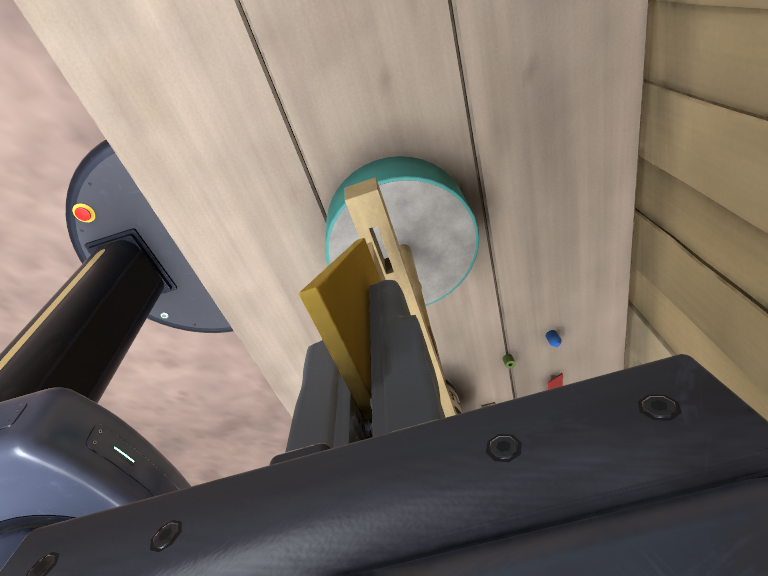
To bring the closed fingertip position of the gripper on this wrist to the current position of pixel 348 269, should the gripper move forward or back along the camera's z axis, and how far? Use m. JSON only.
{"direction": "back", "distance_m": 0.034}

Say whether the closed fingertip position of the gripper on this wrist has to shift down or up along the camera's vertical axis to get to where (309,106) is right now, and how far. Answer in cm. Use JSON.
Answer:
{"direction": "up", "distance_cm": 19.2}

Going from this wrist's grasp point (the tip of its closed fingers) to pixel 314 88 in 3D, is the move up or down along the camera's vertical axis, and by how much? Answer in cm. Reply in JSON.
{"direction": "up", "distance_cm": 20.6}

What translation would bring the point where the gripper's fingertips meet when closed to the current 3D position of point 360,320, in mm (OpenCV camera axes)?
(-2, 1, -40)

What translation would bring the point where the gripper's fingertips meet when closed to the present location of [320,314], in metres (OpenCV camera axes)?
(-0.008, -0.003, -0.071)

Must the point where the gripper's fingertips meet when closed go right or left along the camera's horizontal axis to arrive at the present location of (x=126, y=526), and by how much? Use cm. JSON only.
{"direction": "left", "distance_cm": 3.5}

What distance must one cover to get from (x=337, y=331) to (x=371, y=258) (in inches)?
4.14

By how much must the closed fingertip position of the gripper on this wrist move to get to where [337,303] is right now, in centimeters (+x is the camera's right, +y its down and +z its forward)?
(-0.5, -0.5, -6.2)

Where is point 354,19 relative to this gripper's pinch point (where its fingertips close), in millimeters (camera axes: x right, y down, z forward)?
(-22, -255, 241)

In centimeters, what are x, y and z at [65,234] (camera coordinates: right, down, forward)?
(-96.3, -16.2, 130.7)

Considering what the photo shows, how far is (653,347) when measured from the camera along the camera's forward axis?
0.65m

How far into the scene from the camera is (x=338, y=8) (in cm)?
39.1

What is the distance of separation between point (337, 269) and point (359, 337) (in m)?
0.02

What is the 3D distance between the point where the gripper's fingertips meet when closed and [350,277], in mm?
37

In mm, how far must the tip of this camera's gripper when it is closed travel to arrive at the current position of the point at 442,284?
356

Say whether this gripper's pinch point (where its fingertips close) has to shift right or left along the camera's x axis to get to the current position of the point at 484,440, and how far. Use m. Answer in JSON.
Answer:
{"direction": "right", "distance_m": 0.019}

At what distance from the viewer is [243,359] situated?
5.445ft

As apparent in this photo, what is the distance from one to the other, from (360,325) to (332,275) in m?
0.02

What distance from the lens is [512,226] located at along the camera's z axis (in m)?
0.54

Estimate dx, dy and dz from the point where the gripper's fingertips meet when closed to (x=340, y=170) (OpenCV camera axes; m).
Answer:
(-0.043, -0.138, 0.322)
